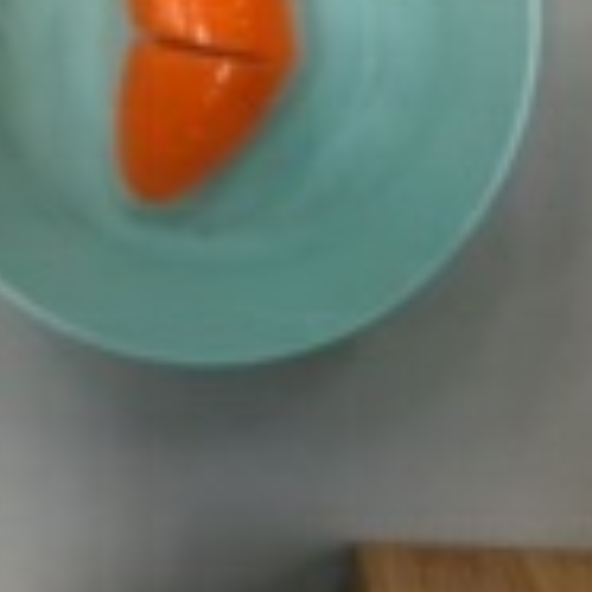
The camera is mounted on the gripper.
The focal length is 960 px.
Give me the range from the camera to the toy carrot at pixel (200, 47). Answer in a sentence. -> I'd say 202 mm.
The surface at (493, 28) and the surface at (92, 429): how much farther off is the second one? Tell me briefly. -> Looks like 60 mm.
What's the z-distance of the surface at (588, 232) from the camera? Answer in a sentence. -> The camera is 250 mm from the surface at (588, 232).
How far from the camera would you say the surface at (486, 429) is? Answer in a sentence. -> The surface at (486, 429) sits about 266 mm away.
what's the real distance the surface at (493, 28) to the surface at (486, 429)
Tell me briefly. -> Looks like 113 mm.
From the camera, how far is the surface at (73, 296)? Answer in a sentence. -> I'd say 209 mm.
